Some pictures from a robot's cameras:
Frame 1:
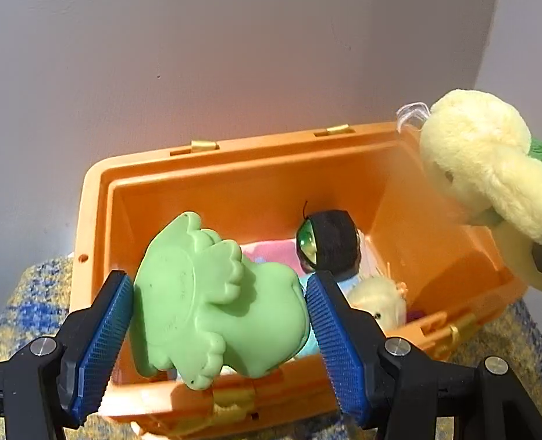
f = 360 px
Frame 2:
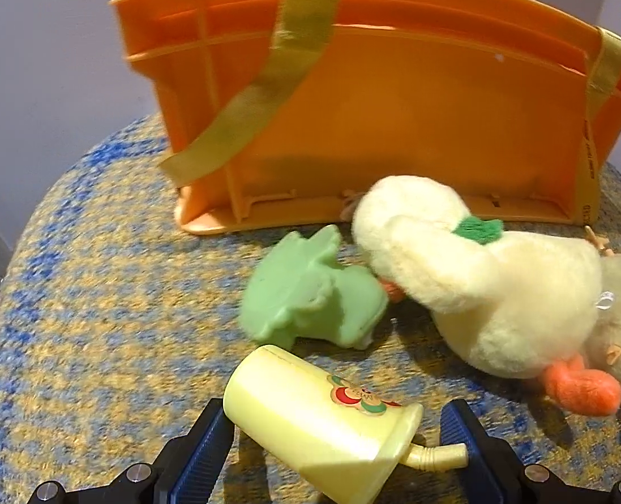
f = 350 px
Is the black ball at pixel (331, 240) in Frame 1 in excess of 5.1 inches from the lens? Yes
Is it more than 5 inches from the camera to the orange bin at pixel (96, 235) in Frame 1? Yes
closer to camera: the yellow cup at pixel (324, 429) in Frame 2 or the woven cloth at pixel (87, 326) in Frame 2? yellow cup
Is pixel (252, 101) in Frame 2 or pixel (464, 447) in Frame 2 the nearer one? pixel (464, 447) in Frame 2
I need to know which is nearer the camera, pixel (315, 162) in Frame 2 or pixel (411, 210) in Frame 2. pixel (411, 210) in Frame 2
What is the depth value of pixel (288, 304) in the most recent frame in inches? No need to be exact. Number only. 5
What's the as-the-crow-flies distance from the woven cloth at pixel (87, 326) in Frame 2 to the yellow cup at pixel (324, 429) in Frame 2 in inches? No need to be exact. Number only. 6
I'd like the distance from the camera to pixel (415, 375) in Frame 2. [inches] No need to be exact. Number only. 5
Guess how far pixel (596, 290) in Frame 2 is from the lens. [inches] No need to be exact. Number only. 4
